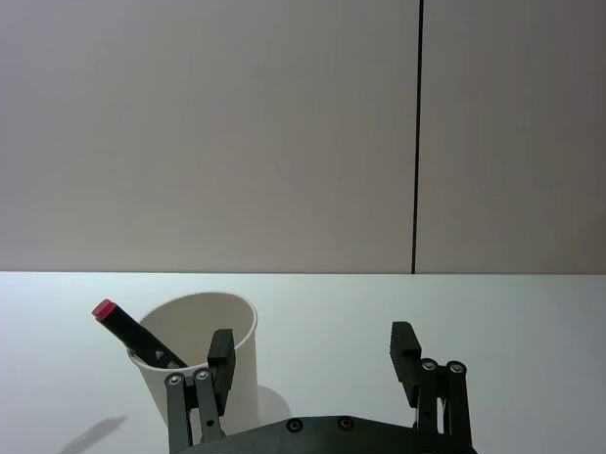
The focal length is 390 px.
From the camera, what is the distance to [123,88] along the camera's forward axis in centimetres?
47.2

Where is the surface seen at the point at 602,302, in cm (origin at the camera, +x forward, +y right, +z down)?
(43.6, 34.1, 8.6)

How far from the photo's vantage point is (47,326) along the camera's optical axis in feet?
1.552

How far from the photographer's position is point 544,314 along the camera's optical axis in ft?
1.399

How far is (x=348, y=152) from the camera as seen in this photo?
468 millimetres

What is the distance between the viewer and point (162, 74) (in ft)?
1.508

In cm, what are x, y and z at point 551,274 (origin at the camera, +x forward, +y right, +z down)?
(49.3, 32.0, 6.1)

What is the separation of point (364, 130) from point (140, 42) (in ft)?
0.929

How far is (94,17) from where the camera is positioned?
0.441m

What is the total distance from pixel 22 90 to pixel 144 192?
19.5cm

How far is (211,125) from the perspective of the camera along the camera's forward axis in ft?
1.567

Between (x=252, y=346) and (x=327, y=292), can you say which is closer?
(x=252, y=346)

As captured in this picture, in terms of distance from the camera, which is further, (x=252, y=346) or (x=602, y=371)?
(x=602, y=371)

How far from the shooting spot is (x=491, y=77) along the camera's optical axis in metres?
0.410

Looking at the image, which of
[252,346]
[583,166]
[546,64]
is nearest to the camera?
[252,346]

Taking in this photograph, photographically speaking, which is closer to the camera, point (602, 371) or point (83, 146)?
point (602, 371)

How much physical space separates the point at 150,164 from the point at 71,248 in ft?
0.663

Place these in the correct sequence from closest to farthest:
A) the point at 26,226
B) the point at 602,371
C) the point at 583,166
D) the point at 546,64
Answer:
the point at 602,371, the point at 546,64, the point at 583,166, the point at 26,226

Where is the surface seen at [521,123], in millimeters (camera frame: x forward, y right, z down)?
(425, 242, -115)

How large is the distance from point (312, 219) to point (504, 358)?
0.268 m

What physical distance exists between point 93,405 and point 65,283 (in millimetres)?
274

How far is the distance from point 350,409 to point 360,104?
12.59 inches

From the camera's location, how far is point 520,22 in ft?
1.259
